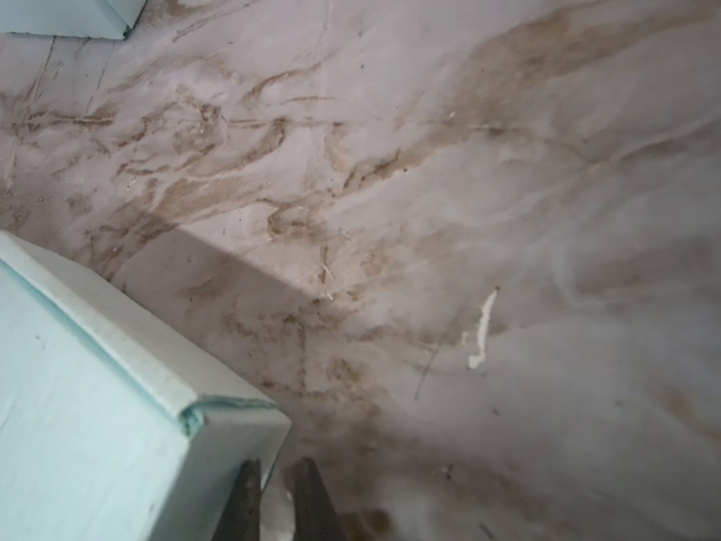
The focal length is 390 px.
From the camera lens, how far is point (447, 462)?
0.321 feet

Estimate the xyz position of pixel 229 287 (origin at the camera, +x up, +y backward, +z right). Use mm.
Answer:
(-5, -124, -45)

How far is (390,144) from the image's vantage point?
0.12 m

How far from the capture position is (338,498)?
10.1 cm

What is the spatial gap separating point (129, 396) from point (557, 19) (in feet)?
0.47

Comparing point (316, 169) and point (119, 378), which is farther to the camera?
point (316, 169)

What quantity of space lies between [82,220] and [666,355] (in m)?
0.20

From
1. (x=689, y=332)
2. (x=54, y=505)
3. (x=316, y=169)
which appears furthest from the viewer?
(x=316, y=169)

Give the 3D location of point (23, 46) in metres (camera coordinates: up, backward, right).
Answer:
(0.139, -0.210, -0.221)

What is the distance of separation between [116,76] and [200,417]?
0.18m

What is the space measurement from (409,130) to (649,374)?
7.9 cm

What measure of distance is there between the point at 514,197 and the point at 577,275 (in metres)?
0.02

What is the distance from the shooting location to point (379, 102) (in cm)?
12.7

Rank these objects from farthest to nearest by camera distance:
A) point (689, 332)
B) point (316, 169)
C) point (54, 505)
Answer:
point (316, 169) → point (689, 332) → point (54, 505)

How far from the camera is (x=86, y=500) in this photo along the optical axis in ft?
0.24

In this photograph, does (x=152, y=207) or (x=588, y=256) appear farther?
(x=152, y=207)

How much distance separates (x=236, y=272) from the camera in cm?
12.5

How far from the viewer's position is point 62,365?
3.29 inches

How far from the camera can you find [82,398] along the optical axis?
0.08 m

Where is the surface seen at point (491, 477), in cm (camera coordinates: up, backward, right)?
(-4.3, -9.5, 2.7)

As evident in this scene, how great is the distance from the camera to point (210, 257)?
12.9 centimetres

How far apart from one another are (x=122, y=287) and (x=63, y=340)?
5.5 cm
